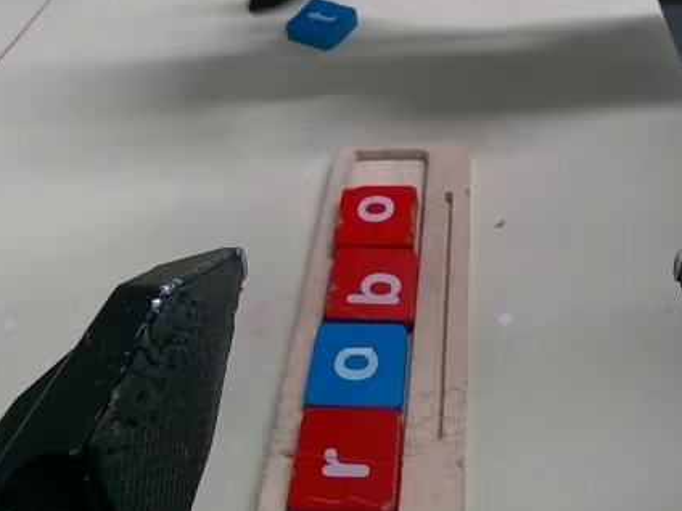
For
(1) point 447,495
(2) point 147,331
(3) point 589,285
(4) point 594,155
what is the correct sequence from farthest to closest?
(4) point 594,155 > (3) point 589,285 > (1) point 447,495 > (2) point 147,331

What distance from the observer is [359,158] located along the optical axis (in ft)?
0.946

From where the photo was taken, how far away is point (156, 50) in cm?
37.5

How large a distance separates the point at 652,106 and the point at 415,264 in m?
0.153

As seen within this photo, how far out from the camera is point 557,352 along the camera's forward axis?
212 millimetres

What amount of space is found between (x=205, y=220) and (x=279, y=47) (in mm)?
133

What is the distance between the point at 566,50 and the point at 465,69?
58mm

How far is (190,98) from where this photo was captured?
33.8 cm

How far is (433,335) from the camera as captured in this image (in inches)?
8.63

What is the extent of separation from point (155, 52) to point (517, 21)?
0.210 meters

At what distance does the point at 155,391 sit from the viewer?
7.3 centimetres

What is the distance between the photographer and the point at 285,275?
25.2 cm

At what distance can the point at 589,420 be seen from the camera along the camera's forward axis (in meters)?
0.195

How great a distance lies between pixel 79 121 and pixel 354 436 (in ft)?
0.775

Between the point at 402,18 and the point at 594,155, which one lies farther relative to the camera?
the point at 402,18

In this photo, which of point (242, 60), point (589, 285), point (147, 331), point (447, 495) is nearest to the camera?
point (147, 331)

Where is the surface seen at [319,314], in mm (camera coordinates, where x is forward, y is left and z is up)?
(232, 8, -21)

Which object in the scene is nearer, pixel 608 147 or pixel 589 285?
pixel 589 285

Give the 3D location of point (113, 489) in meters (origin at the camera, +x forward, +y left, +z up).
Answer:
(0.065, 0.022, -0.023)

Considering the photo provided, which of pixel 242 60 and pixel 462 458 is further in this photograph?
pixel 242 60

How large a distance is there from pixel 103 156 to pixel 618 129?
245mm

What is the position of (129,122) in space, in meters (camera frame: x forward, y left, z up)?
(0.331, 0.107, 0.068)

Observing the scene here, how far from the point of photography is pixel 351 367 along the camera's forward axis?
210 millimetres
